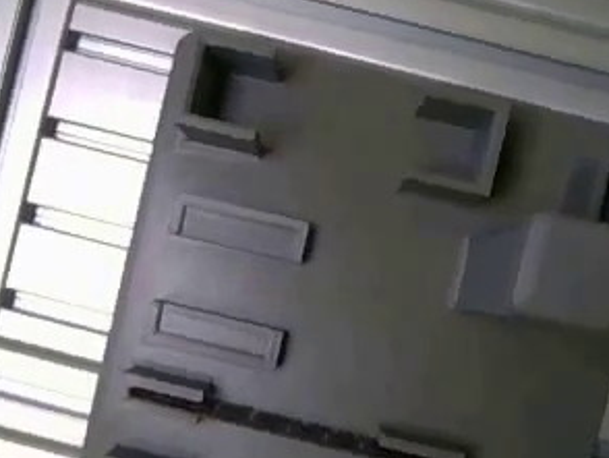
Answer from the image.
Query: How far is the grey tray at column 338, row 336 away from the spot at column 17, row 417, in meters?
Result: Approximately 0.149 m
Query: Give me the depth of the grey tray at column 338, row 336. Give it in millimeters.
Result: Approximately 352 mm
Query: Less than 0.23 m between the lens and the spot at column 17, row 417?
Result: No
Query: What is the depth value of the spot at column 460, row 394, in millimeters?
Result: Approximately 350 mm
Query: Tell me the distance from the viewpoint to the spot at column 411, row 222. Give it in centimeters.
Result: Approximately 35.6 cm
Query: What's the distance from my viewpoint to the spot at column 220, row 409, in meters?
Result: Approximately 0.347 m
